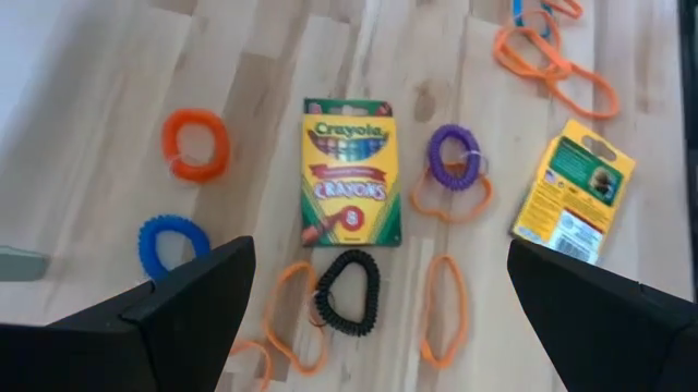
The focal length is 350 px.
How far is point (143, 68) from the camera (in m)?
0.267
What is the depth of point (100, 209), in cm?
24.1
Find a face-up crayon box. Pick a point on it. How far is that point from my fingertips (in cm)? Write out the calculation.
Where the fingertips would meet: at (383, 260), depth: about 11.0 cm
Face-up crayon box: at (350, 179), depth: about 26.3 cm
Forward = object depth - fingertip depth = 26.3 - 11.0 = 15.3 cm
Right of the fingertips: about -1.1 cm
Down from the fingertips: about -3.4 cm
Total distance = sqrt(forward^2 + right^2 + down^2) = sqrt(15.3^2 + (-1.1)^2 + (-3.4)^2) = 15.7 cm
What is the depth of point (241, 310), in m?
0.098
